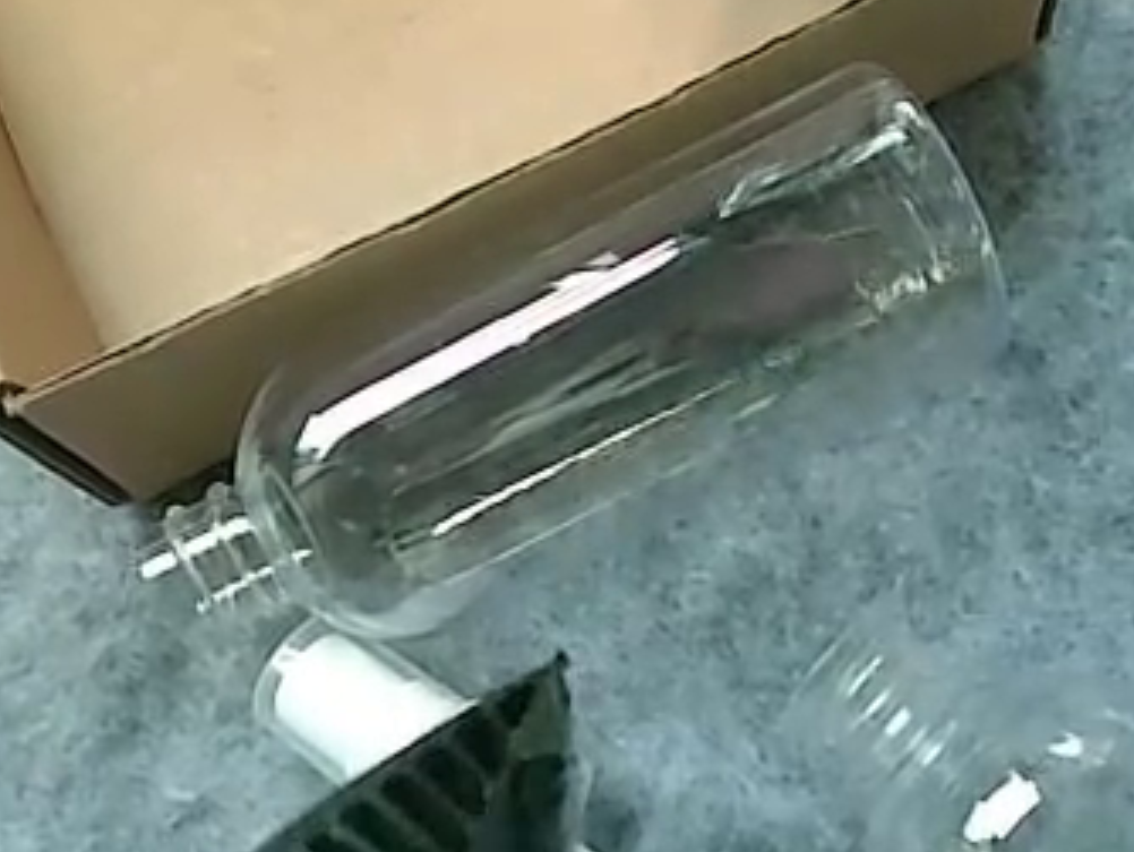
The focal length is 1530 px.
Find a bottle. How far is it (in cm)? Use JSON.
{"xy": [412, 463], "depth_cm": 18.7}
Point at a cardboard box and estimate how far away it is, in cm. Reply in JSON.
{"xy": [222, 62], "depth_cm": 24.0}
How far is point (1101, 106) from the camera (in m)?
0.218
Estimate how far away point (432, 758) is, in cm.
12.0
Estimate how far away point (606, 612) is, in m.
0.207
